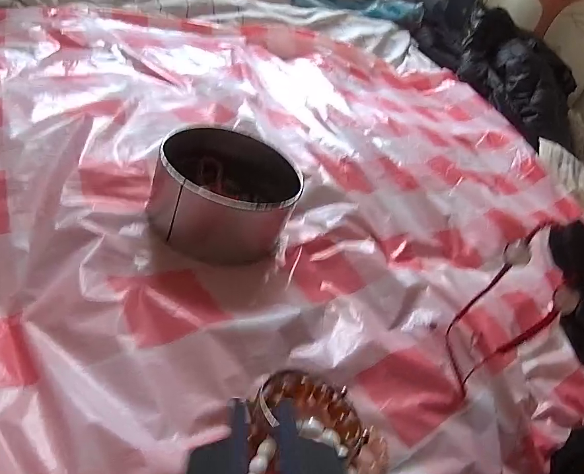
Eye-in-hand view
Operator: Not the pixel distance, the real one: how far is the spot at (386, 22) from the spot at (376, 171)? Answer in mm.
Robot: 897 millimetres
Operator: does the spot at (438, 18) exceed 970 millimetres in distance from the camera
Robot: yes
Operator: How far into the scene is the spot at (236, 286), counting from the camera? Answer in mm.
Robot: 252 millimetres
